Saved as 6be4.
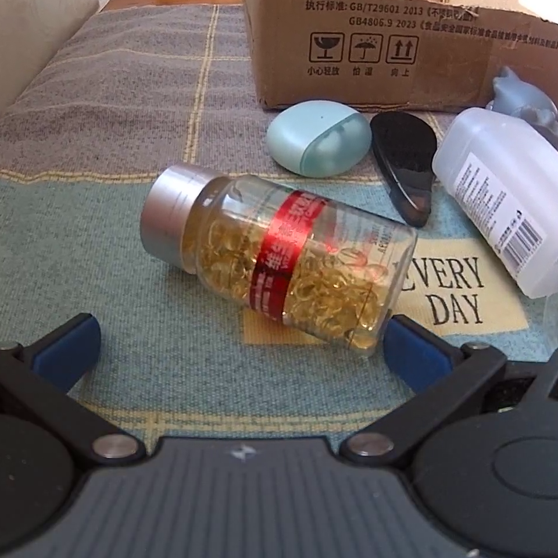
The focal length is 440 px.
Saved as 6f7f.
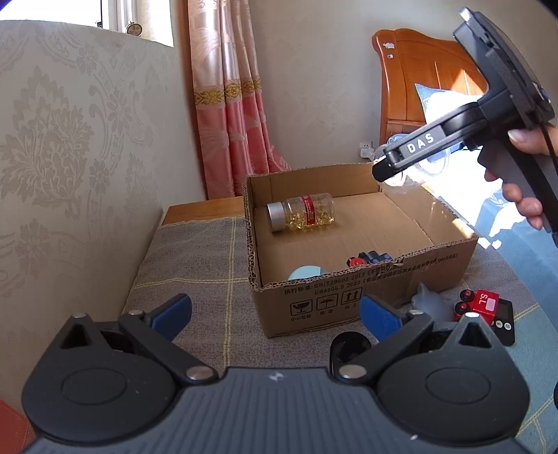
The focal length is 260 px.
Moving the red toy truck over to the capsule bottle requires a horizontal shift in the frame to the left.
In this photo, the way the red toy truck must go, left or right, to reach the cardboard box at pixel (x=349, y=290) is left.
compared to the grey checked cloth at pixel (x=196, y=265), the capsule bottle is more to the right in this shot.
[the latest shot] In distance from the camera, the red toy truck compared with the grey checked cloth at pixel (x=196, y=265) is closer.
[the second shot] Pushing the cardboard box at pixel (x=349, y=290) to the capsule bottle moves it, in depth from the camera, farther
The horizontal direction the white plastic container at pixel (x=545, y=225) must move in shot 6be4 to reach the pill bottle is left.
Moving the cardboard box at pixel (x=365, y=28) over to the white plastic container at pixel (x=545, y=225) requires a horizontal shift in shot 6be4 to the right.
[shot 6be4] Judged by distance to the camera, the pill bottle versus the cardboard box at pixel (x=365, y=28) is closer.
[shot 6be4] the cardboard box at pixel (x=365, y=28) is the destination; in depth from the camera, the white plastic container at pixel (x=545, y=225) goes farther
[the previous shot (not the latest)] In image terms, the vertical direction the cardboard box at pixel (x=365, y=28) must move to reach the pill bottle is down.
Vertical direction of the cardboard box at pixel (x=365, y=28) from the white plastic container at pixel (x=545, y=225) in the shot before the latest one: up
